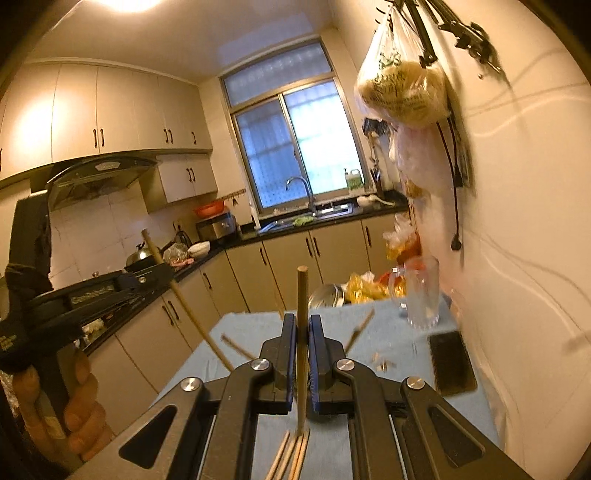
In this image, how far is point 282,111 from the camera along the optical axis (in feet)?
5.978

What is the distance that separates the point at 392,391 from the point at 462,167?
22.99 inches

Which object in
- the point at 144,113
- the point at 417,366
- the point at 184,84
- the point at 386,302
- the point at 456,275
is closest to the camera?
the point at 417,366

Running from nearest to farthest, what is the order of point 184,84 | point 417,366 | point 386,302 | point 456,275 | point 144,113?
point 417,366 < point 386,302 < point 456,275 < point 144,113 < point 184,84

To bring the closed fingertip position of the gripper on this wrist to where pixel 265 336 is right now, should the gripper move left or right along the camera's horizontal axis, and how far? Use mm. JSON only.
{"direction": "left", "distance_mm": 94}

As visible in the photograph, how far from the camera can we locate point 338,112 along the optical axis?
173.2cm

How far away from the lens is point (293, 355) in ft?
0.292

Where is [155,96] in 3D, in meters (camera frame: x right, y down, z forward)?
(-1.174, -1.342, 1.205)

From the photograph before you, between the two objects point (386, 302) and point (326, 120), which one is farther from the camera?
point (326, 120)

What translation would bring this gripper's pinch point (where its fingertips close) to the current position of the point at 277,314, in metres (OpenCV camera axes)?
(-0.068, 0.127, 0.549)

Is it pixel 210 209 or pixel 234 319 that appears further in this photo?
pixel 210 209

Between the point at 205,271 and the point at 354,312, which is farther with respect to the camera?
the point at 205,271

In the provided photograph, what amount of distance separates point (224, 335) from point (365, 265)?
114.1 centimetres

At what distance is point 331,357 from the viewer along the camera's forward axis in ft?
0.287

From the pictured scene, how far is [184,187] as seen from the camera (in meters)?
1.684

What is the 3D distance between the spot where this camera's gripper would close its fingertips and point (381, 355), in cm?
36.6

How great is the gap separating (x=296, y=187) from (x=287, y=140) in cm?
47.4

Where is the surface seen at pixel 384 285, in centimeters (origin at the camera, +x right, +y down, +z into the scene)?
(38.2, 11.0, 96.5)

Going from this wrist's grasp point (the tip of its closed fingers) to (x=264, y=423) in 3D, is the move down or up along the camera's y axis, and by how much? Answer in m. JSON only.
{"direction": "down", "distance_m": 0.253}

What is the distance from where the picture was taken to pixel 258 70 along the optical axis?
169.6 centimetres

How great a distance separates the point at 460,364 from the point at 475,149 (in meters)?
0.447

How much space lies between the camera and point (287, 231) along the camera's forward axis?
5.172 ft

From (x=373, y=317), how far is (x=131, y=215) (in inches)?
71.98

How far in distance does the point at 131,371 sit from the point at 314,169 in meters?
2.087

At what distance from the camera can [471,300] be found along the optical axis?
52.9 centimetres

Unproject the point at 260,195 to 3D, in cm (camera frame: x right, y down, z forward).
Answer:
(-39.8, -66.8, 222.9)

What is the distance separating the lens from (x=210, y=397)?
6.5 centimetres
